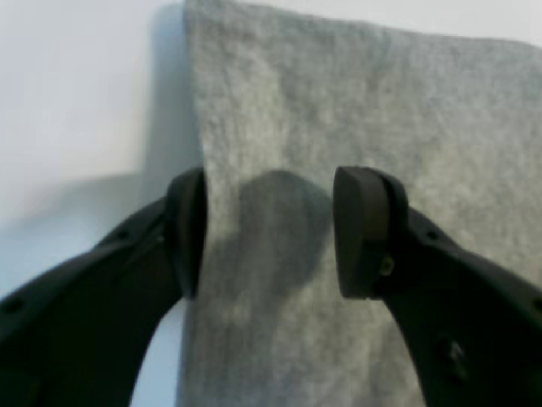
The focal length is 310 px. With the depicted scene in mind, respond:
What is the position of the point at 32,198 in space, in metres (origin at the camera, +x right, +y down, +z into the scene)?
(-0.098, -0.002, 0.129)

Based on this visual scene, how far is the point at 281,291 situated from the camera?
0.108 meters

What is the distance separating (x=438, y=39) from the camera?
5.99 inches

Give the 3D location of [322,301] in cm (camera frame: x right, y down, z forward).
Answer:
(1.8, 3.5, 10.9)

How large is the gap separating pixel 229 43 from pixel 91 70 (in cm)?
6.2

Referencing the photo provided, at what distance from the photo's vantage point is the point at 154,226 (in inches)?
3.26

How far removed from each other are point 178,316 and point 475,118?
0.530 ft

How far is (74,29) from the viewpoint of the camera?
13.9 centimetres

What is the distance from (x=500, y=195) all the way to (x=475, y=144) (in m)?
0.027

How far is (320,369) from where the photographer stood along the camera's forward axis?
0.350ft

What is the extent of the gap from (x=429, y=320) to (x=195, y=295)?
66 millimetres

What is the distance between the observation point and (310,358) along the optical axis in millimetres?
106

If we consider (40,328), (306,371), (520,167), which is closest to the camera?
(40,328)

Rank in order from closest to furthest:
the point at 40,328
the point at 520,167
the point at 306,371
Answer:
the point at 40,328 → the point at 306,371 → the point at 520,167

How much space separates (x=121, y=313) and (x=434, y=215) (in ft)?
0.416

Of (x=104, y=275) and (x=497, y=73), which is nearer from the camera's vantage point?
(x=104, y=275)

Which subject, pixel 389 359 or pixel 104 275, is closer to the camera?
pixel 104 275

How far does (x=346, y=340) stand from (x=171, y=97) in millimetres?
122

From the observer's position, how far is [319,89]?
0.132 metres

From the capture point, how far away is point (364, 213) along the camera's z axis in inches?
3.19

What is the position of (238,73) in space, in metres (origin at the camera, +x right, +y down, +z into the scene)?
(-0.013, -0.052, 0.124)

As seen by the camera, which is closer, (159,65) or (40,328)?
(40,328)

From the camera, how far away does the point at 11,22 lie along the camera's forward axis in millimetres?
138
